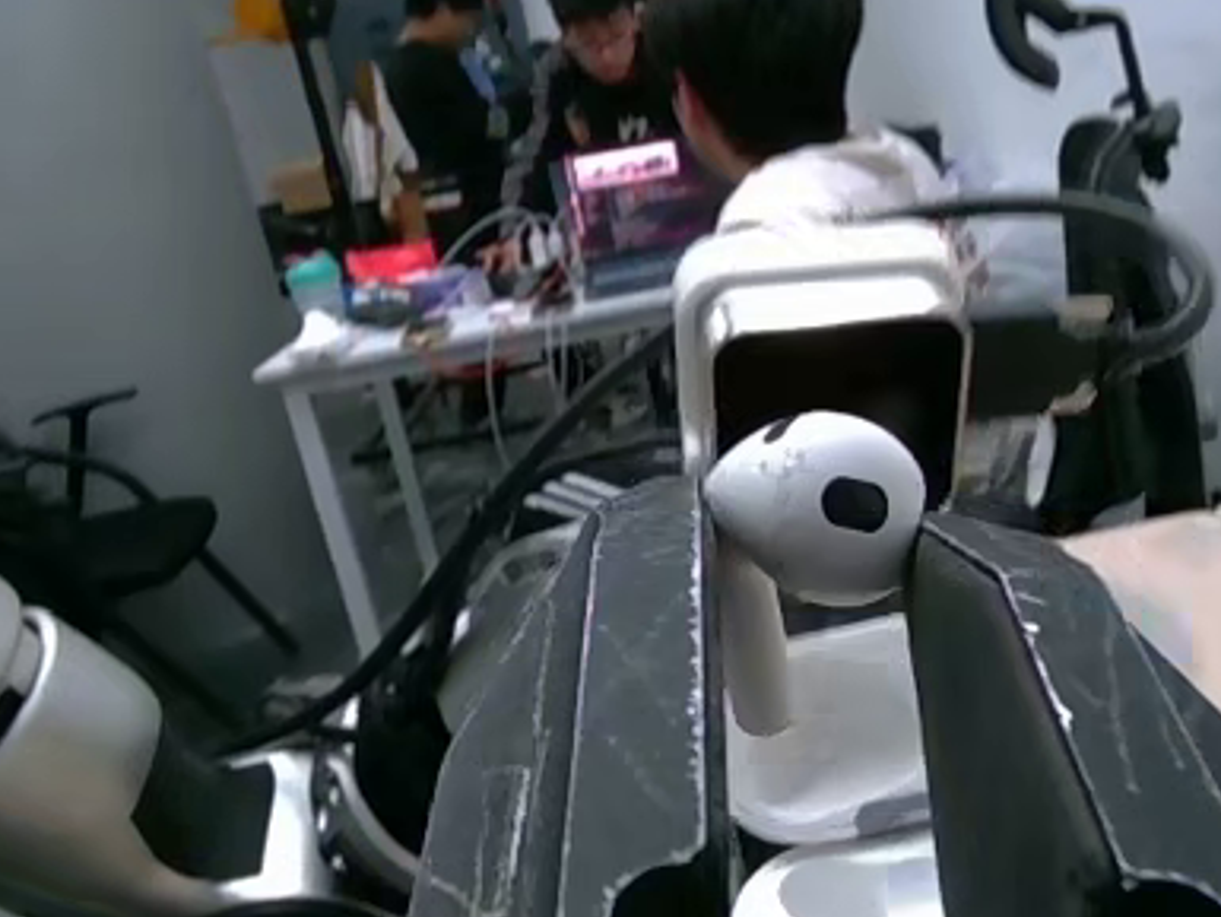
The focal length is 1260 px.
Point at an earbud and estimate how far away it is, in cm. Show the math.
Location: (816, 493)
Endpoints: (759, 436), (903, 580)
Size in pixels = √((903 - 759)² + (580 - 436)²) = 204 px
True size ≈ 1.6 cm
Depth = focal length × true size / size in pixels = 1260 × 1.6 / 204 = 9.9 cm
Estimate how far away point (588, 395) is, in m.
0.278
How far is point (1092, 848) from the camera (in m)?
0.061
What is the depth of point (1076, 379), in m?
0.223
